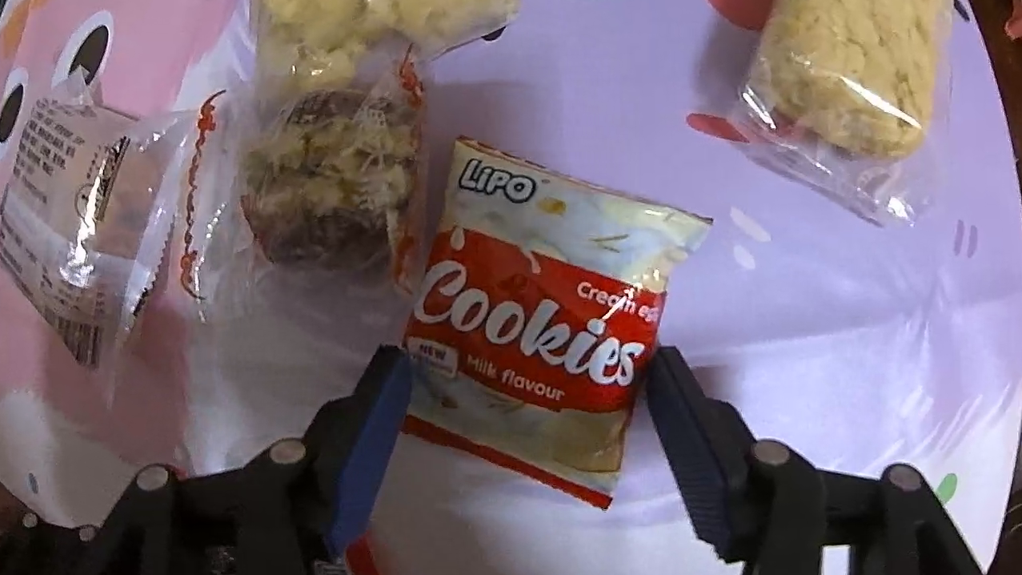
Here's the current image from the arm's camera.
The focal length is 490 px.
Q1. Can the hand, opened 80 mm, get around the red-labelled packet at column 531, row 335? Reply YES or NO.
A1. YES

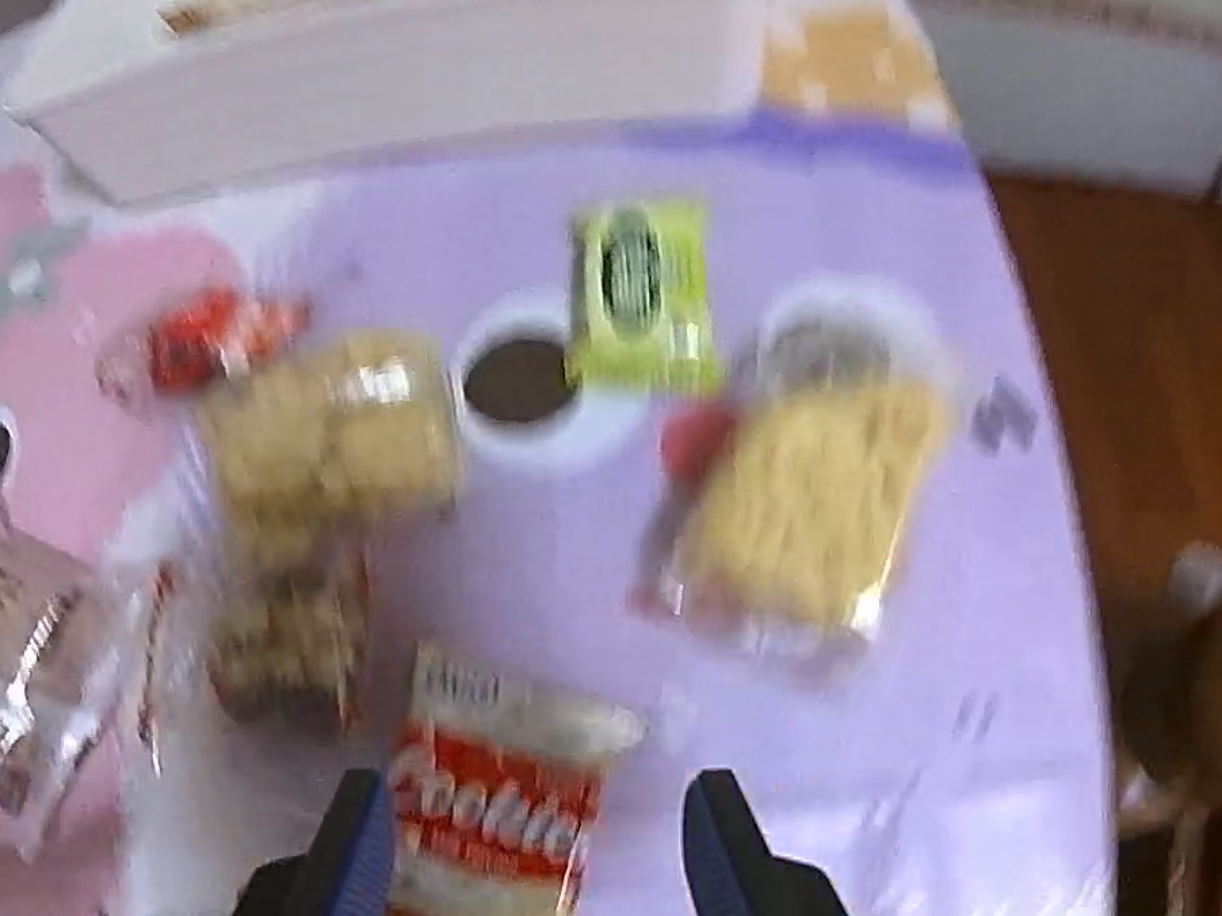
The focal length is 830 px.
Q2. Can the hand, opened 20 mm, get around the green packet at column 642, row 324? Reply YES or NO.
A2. NO

